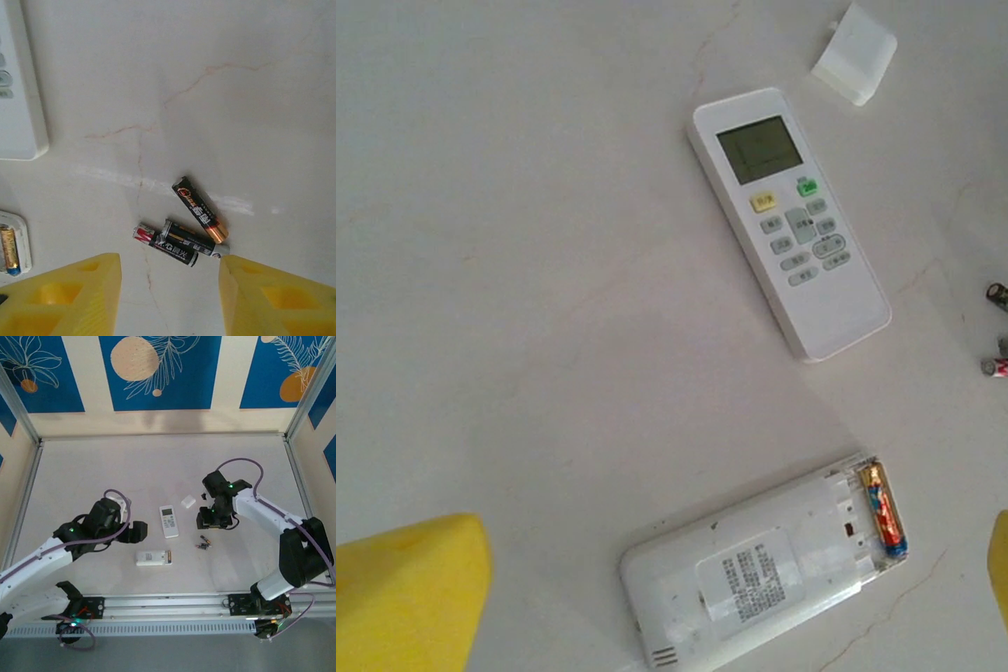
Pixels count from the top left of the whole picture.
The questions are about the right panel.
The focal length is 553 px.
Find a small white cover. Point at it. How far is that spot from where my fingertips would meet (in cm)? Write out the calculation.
Where the fingertips would meet: pixel (739, 540), depth ≈ 9.4 cm
Small white cover: pixel (855, 53), depth ≈ 30.0 cm
Forward = object depth − fingertip depth = 30.0 − 9.4 = 20.6 cm
Right of the fingertips ≈ 6.7 cm
Down from the fingertips ≈ -18.9 cm
Total distance = √(forward² + right² + down²) = √(20.6² + 6.7² + (-18.9)²) = 28.7 cm
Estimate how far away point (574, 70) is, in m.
0.25
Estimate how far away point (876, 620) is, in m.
0.25
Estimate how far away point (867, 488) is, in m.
0.25
